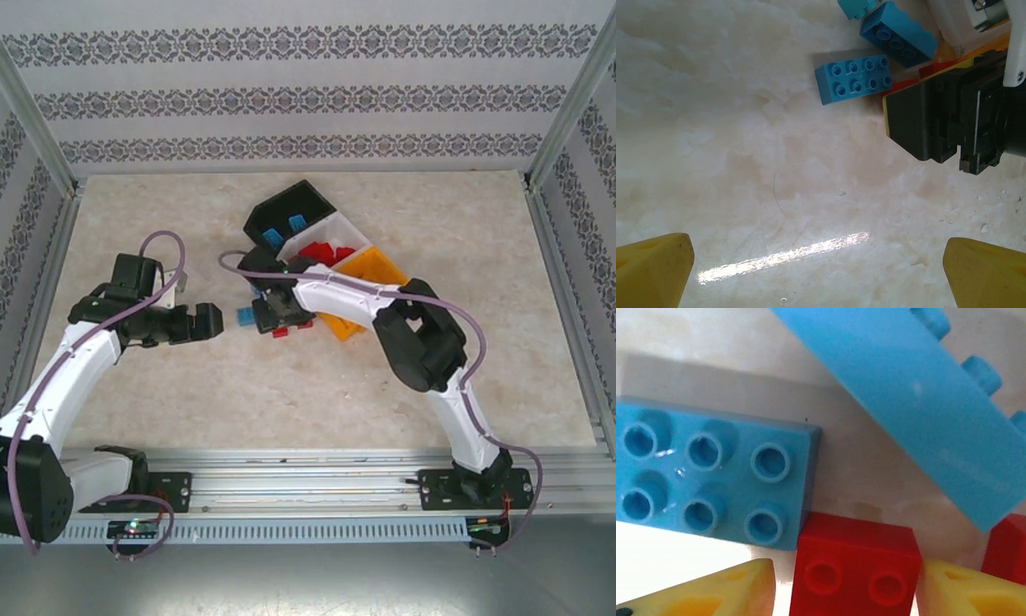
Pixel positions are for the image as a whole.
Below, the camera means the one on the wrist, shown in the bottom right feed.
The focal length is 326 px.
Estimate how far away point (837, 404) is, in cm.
9.6
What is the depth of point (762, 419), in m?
0.091
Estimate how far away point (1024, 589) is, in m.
0.071
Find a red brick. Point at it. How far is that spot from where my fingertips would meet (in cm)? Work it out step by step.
Where the fingertips would meet: at (846, 574), depth ≈ 9.3 cm
Red brick: at (856, 567), depth ≈ 8.1 cm
Ahead = object depth - fingertip depth = 8.1 - 9.3 = -1.2 cm
Right of the fingertips ≈ 0.3 cm
Down from the fingertips ≈ -0.7 cm
Total distance = √(ahead² + right² + down²) = √((-1.2)² + 0.3² + (-0.7)²) = 1.4 cm
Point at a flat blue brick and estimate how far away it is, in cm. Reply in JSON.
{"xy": [695, 469], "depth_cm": 8.1}
